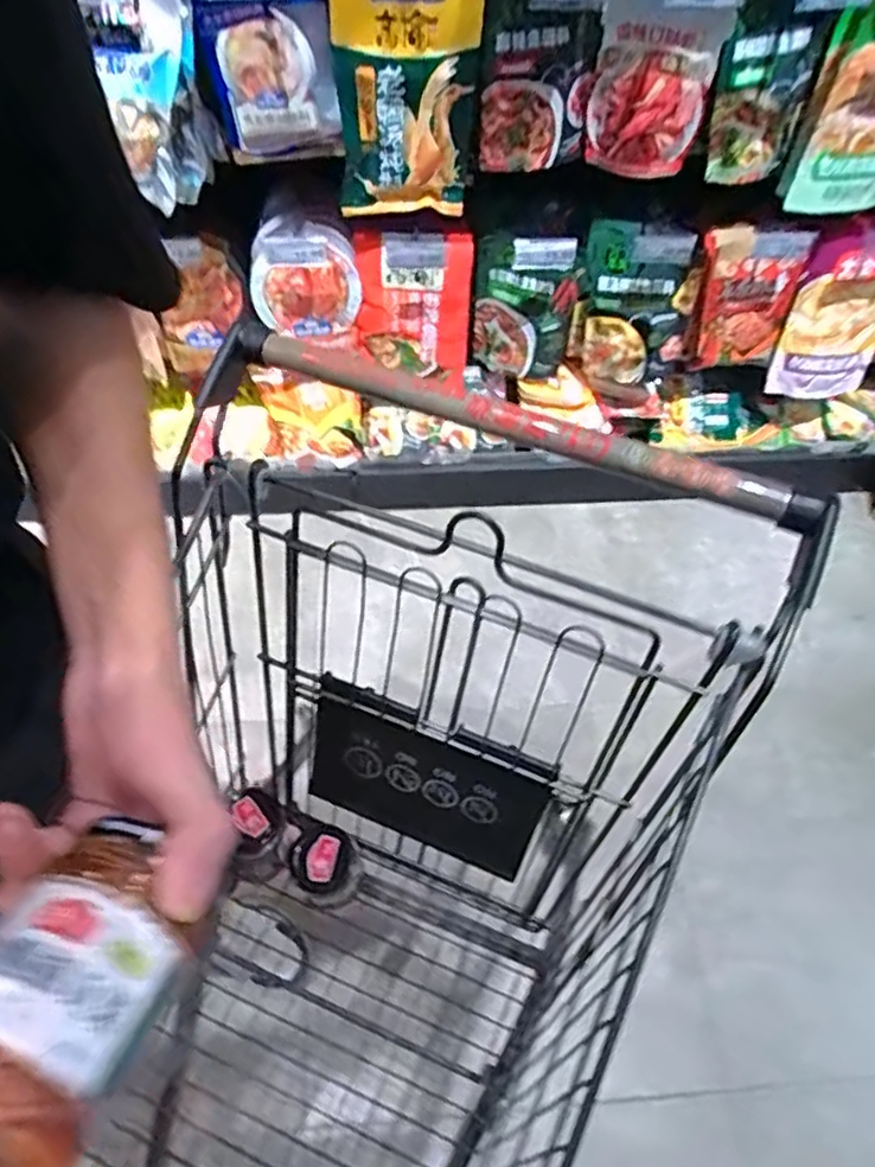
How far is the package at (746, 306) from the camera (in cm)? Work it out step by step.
Opposite edges: (746, 224), (746, 365)
Real size ≈ 24.8 cm
Size in the image = 365 − 224 = 141 px
Focal length ≈ 730 px
Distance = focal length × real size ÷ size in the image = 730 × 24.8 ÷ 141 = 128.4 cm
